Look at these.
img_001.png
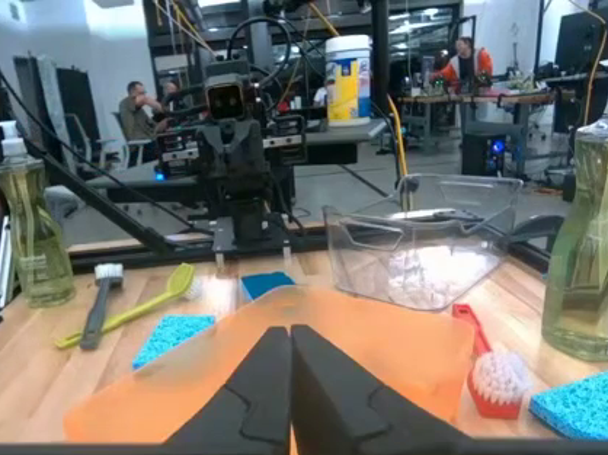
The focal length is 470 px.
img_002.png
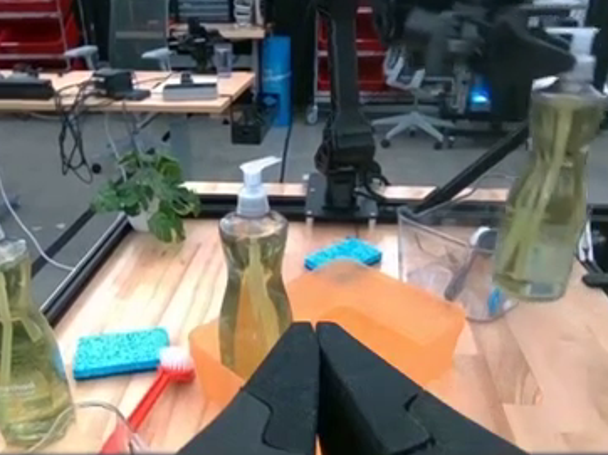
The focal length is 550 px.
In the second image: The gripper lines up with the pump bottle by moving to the left.
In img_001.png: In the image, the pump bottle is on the right.
